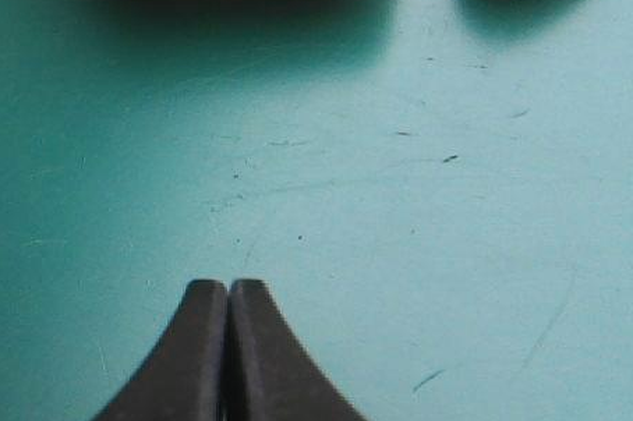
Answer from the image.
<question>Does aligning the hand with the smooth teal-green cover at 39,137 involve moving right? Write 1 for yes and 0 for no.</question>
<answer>0</answer>
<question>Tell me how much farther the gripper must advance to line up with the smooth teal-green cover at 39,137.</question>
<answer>About 15.1 cm, forward only.</answer>
